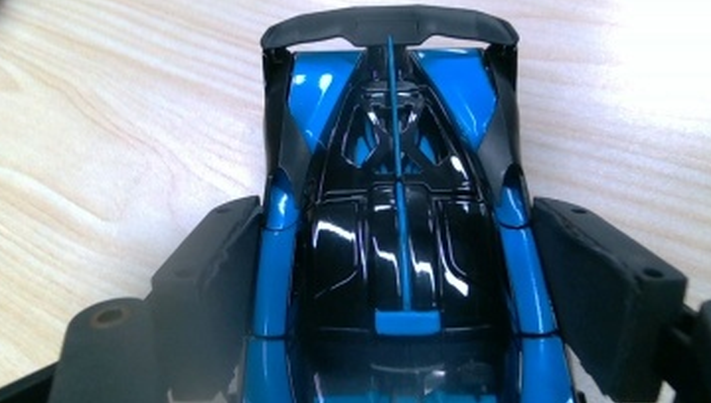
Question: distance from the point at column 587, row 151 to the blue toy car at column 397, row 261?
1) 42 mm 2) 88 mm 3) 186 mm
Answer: 2) 88 mm

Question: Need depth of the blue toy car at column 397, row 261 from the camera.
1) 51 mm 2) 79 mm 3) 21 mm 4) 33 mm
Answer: 2) 79 mm

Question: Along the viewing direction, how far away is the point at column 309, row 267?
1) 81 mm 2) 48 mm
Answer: 1) 81 mm

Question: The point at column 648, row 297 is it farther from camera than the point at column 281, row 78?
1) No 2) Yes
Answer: 1) No

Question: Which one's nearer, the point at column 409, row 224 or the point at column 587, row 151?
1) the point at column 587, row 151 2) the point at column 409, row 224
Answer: 2) the point at column 409, row 224

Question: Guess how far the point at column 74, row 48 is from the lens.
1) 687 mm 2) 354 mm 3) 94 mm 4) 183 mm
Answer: 4) 183 mm

